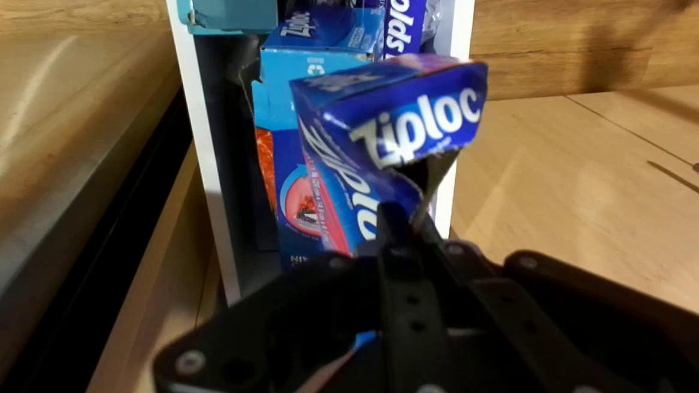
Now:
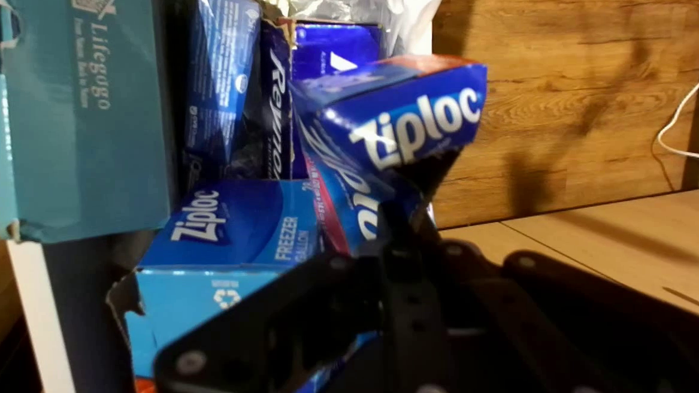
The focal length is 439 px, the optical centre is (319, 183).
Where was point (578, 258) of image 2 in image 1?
[631, 128]
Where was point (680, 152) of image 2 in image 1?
out of view
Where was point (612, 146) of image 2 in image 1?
out of view
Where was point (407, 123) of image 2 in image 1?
moved
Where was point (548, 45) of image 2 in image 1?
out of view
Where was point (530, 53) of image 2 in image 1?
out of view
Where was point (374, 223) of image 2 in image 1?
moved
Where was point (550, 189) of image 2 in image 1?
[629, 68]
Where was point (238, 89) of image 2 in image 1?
out of view
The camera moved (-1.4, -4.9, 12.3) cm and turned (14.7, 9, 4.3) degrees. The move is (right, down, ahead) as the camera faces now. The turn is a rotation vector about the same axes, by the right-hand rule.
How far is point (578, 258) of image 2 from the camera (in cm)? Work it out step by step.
In image 1: (631, 128)
Lens distortion: small
Corrected for the turn = (631, 128) rotated by (-14.7, -9, -4.3) degrees = (535, 222)
Disparity in x = 535 - 578 = -43 px
Pixels from centre = 535 - 319 = 216 px
Depth = (focal length * move right - pixels from centre * move ahead) / disparity = (439 * (-1.4) - 216 * 12.3) / (-43) = (-614.6 - 2656.8) / (-43) = -3271.4 / (-43) = 76.1 cm
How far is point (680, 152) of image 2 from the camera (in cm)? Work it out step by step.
In image 1: out of view, so can't triangulate
Depth ~ 118.0 cm
